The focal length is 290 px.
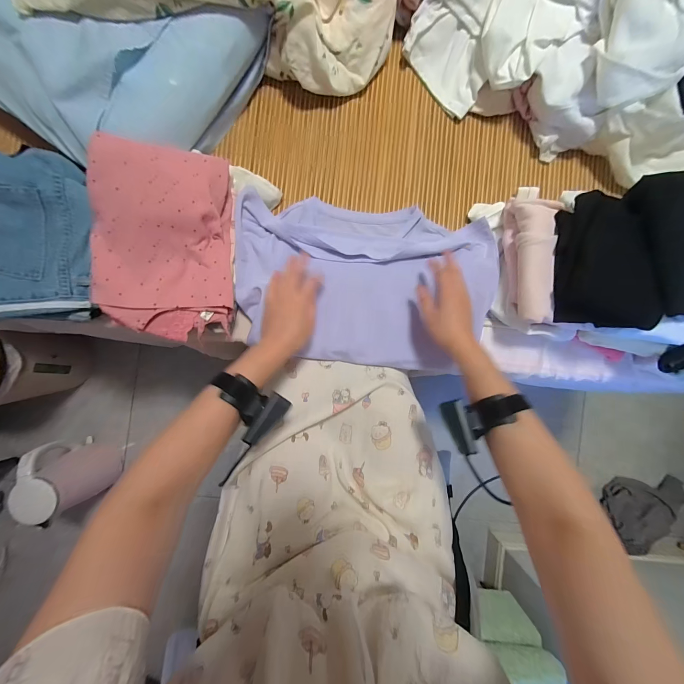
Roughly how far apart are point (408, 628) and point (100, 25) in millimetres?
831

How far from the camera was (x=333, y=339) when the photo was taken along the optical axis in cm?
50.2

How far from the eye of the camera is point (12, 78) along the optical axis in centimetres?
41.4

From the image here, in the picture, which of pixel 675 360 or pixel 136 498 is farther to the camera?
pixel 675 360

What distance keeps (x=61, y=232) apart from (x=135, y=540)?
1.485 ft

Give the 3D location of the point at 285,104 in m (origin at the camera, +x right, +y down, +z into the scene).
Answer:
(-0.106, -0.444, 0.537)

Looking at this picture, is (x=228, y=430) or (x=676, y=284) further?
(x=676, y=284)

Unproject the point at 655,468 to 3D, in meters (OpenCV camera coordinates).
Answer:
(1.199, 0.483, 1.101)

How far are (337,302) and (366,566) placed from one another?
0.39 metres

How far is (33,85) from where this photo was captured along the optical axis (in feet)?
1.34

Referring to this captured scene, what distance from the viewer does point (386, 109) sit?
0.55 meters

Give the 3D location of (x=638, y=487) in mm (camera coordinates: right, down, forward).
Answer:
(1117, 548, 1082)

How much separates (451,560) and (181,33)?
86.5 centimetres

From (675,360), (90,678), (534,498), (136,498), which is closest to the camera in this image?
(90,678)

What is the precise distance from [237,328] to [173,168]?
250 millimetres

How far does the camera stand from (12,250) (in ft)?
1.41

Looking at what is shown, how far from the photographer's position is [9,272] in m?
0.43

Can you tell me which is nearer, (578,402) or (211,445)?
(211,445)

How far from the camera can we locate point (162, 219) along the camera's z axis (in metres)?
0.41

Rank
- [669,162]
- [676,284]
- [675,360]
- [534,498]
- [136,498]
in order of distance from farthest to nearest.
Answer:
[669,162], [675,360], [676,284], [534,498], [136,498]

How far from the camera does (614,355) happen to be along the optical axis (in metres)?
0.53

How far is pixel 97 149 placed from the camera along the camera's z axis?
1.238 ft

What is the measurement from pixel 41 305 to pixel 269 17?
56.7 cm
